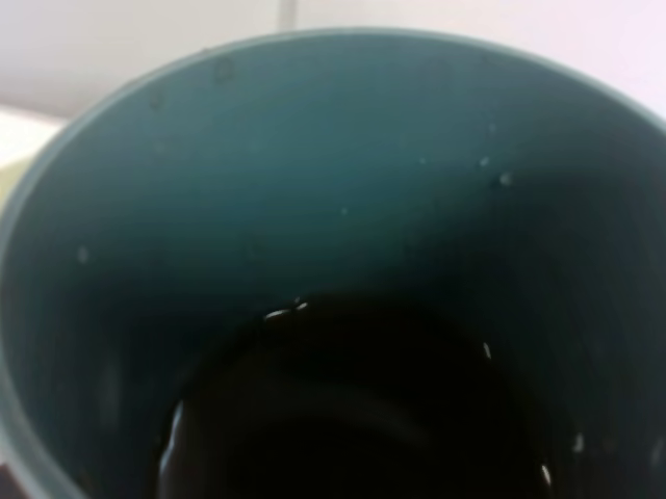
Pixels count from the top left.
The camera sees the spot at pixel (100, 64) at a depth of 16.7 inches.
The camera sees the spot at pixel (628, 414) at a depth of 3.9 inches.
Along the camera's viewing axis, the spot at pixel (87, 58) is 16.6 inches out.
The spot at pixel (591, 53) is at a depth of 13.1 inches.
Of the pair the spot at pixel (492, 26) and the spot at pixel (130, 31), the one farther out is the spot at pixel (130, 31).
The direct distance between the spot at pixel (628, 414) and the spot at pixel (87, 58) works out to 16.3 inches.
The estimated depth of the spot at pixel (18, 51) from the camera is 17.1 inches.
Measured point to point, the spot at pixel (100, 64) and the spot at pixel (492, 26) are 10.1 inches apart.
